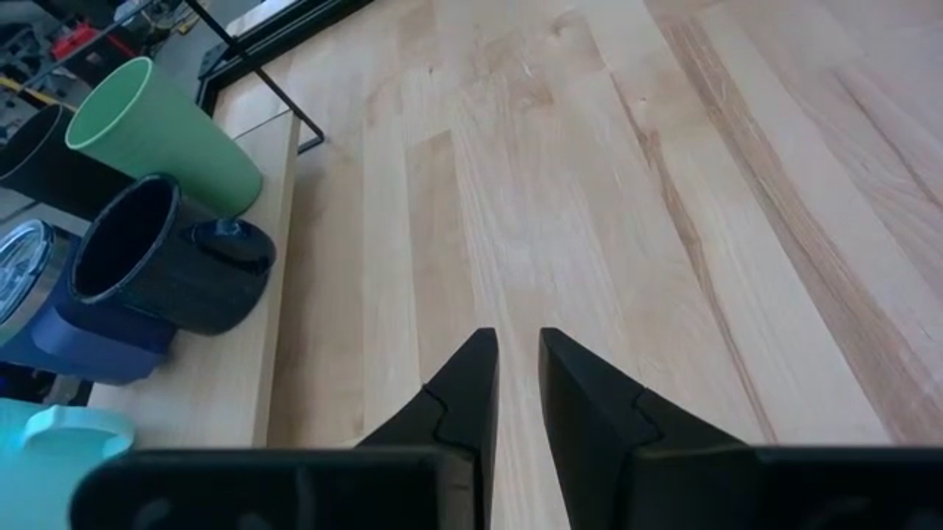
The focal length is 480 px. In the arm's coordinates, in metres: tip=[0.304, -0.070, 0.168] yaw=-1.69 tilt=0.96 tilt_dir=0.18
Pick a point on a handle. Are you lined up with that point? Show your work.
Handle: pixel (233, 233)
Spot straight below the gripper: (628, 470)
Offset right in the picture ~ -0.213 m
Offset up in the picture ~ 0.144 m
Picture right, in the arm's axes = (cos(yaw), sin(yaw)) = (cos(-1.69), sin(-1.69)) = (-0.119, -0.993)
Picture up, in the arm's axes = (-sin(yaw), cos(yaw)) = (0.993, -0.119)
Move = offset right * picture right + offset up * picture up = -0.213 * (-0.119, -0.993) + 0.144 * (0.993, -0.119) = (0.168, 0.194) m
Goal = tip + move = (0.304, -0.070) + (0.168, 0.194) = (0.472, 0.124) m
Length of the move = sqrt(0.168**2 + 0.194**2) = 0.257 m
Lined up (within 0.02 m)? 0.257 >= 0.02, so no
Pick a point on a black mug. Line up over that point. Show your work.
Black mug: pixel (171, 262)
Spot straight below the gripper: (628, 470)
Offset right in the picture ~ -0.249 m
Offset up in the picture ~ 0.124 m
Picture right, in the arm's axes = (cos(yaw), sin(yaw)) = (cos(-1.69), sin(-1.69)) = (-0.119, -0.993)
Picture up, in the arm's axes = (-sin(yaw), cos(yaw)) = (0.993, -0.119)
Move = offset right * picture right + offset up * picture up = -0.249 * (-0.119, -0.993) + 0.124 * (0.993, -0.119) = (0.153, 0.233) m
Goal = tip + move = (0.304, -0.070) + (0.153, 0.233) = (0.457, 0.163) m
Length of the move = sqrt(0.153**2 + 0.233**2) = 0.279 m
Lined up before the move (within 0.02 m)? 0.279 >= 0.02, so no
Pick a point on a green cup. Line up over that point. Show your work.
Green cup: pixel (142, 130)
Spot straight below the gripper: (628, 470)
Offset right in the picture ~ -0.275 m
Offset up in the picture ~ 0.219 m
Picture right, in the arm's axes = (cos(yaw), sin(yaw)) = (cos(-1.69), sin(-1.69)) = (-0.119, -0.993)
Picture up, in the arm's axes = (-sin(yaw), cos(yaw)) = (0.993, -0.119)
Move = offset right * picture right + offset up * picture up = -0.275 * (-0.119, -0.993) + 0.219 * (0.993, -0.119) = (0.250, 0.247) m
Goal = tip + move = (0.304, -0.070) + (0.250, 0.247) = (0.554, 0.177) m
Length of the move = sqrt(0.250**2 + 0.247**2) = 0.351 m
Lined up before the move (within 0.02 m)? 0.351 >= 0.02, so no
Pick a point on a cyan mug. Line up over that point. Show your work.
Cyan mug: pixel (61, 440)
Spot straight below the gripper: (628, 470)
Offset right in the picture ~ -0.327 m
Offset up in the picture ~ 0.024 m
Picture right, in the arm's axes = (cos(yaw), sin(yaw)) = (cos(-1.69), sin(-1.69)) = (-0.119, -0.993)
Picture up, in the arm's axes = (-sin(yaw), cos(yaw)) = (0.993, -0.119)
Move = offset right * picture right + offset up * picture up = -0.327 * (-0.119, -0.993) + 0.024 * (0.993, -0.119) = (0.063, 0.322) m
Goal = tip + move = (0.304, -0.070) + (0.063, 0.322) = (0.367, 0.252) m
Length of the move = sqrt(0.063**2 + 0.322**2) = 0.328 m
Lined up before the move (within 0.02 m)? 0.328 >= 0.02, so no
